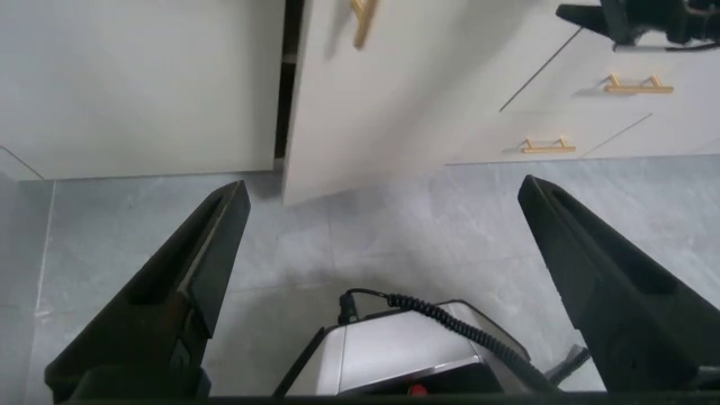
- the floor located at (371, 235) camera depth: 86.7 centimeters
- lens-to-spot at pixel (529, 42) distance: 51.0 centimeters
- direct distance the spot at pixel (288, 205)–the floor located at (371, 235): 20.7 centimeters
- Euclidean distance the spot at pixel (97, 244) to the spot at pixel (529, 42): 84.5 centimeters
- nearest pick (the spot at pixel (43, 270), the spot at pixel (712, 312)): the spot at pixel (712, 312)
